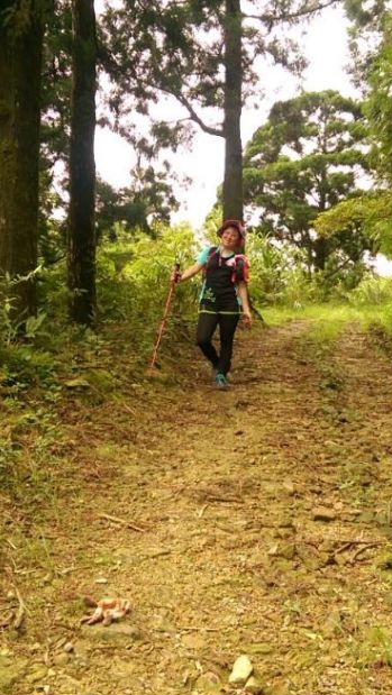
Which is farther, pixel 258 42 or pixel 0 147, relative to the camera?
pixel 258 42

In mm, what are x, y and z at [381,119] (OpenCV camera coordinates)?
(2882, -3542, 9054)

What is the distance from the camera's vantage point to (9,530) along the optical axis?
315cm

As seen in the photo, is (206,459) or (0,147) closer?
(206,459)

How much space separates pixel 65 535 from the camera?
10.6ft

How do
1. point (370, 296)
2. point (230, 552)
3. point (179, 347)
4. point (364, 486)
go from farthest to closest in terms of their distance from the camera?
1. point (370, 296)
2. point (179, 347)
3. point (364, 486)
4. point (230, 552)

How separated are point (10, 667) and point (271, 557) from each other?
130cm

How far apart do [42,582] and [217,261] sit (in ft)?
13.8

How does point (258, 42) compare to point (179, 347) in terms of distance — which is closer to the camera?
point (179, 347)

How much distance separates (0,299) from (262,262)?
11.5 meters

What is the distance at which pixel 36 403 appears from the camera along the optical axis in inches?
177

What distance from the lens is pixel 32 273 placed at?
5.18m

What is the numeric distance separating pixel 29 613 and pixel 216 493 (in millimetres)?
1427

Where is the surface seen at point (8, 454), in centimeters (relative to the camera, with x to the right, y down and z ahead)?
(-116, 66, 370)

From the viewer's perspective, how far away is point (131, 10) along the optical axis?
834 centimetres

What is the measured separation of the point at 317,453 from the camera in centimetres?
435

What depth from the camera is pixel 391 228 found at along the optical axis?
31.7 ft

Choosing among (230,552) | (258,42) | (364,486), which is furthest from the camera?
(258,42)

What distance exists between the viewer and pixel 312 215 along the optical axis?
22.5m

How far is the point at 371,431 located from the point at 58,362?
2732mm

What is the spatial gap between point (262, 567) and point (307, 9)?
12988mm

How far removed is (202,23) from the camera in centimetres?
1071

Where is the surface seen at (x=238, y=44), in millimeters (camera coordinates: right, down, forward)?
(883, -6234, 12068)
